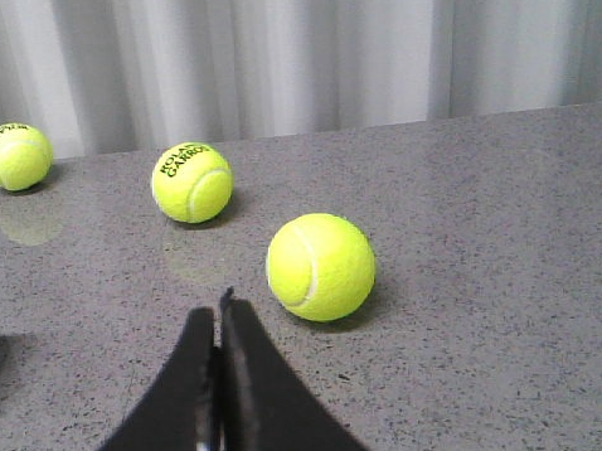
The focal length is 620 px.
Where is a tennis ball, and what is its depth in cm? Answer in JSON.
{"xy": [319, 255], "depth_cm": 36.4}
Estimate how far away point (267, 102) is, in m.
0.69
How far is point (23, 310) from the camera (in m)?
0.44
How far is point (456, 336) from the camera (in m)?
0.37
